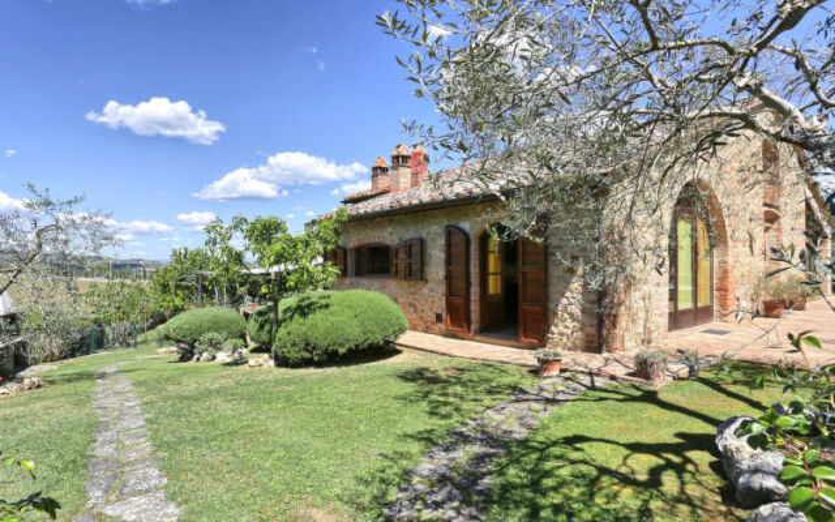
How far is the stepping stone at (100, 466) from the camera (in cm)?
386.7
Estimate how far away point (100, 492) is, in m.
3.465
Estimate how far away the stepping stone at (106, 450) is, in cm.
425.0
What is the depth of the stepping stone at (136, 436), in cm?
459.4
